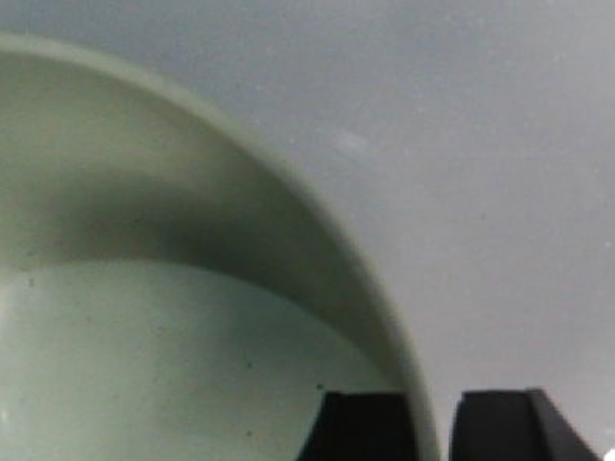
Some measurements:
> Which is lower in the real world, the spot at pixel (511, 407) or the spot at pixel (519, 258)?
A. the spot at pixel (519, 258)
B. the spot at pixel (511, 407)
A. the spot at pixel (519, 258)
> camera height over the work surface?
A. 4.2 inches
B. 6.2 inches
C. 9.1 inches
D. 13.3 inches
B. 6.2 inches
